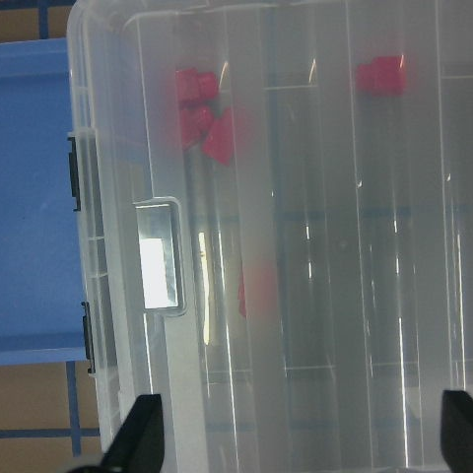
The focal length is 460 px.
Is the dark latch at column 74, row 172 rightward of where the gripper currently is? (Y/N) N
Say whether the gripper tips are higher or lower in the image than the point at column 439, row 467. higher
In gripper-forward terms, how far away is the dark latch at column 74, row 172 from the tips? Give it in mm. 148 millimeters
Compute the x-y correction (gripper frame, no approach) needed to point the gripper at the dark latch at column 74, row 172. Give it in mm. left 138 millimeters / up 84 millimeters
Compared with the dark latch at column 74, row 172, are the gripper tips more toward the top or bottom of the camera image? bottom
